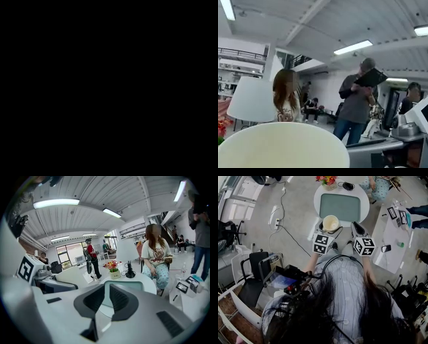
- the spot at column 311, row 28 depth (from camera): 294 centimeters
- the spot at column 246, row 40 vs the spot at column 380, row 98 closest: the spot at column 246, row 40
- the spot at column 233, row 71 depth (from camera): 264 centimeters
